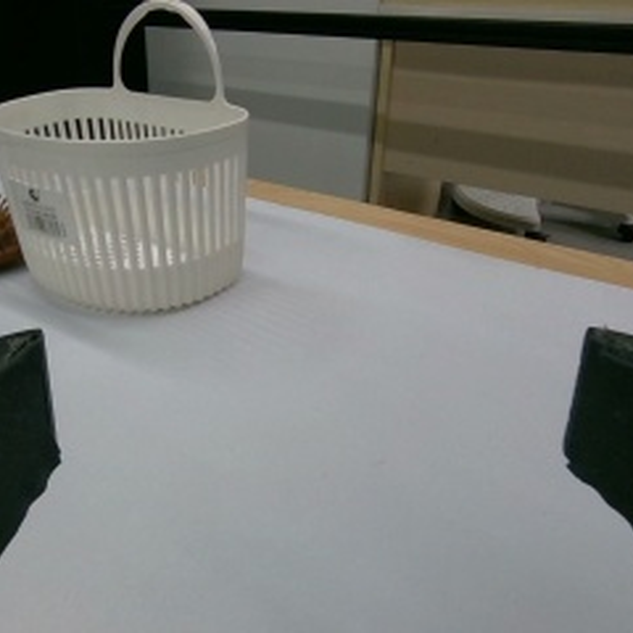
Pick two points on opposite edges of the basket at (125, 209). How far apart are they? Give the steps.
Real size ≈ 13.8 cm
Edges: (10, 206), (247, 127)
Size in pixels = √((247 − 10)² + (206 − 127)²) = 250 px
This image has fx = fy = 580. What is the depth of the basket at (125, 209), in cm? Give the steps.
Distance = focal length × real size / size in pixels = 580 × 13.8 / 250 = 32.0 cm
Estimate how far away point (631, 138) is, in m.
1.193
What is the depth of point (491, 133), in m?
1.338
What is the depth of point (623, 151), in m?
1.213
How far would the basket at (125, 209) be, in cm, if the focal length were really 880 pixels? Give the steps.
Distance = focal length × real size / size in pixels = 880 × 13.8 / 250 = 48.6 cm
